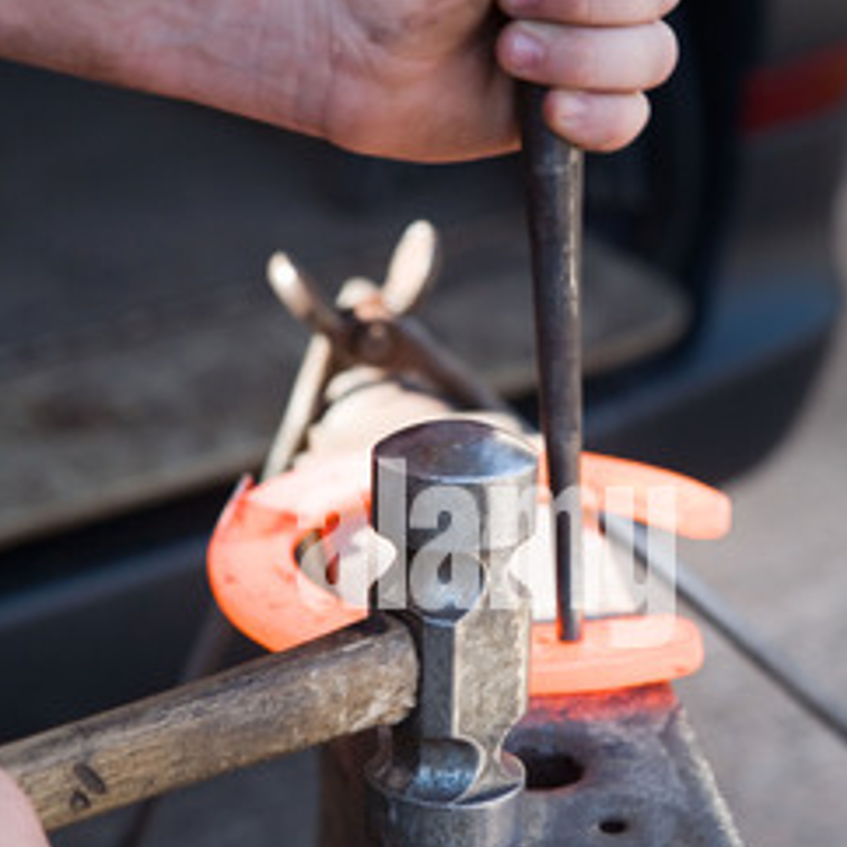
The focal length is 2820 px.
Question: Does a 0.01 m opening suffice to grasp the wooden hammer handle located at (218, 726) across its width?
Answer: No

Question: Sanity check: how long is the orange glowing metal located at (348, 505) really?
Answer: 0.149 m

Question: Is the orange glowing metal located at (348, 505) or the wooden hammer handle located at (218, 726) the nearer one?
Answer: The wooden hammer handle

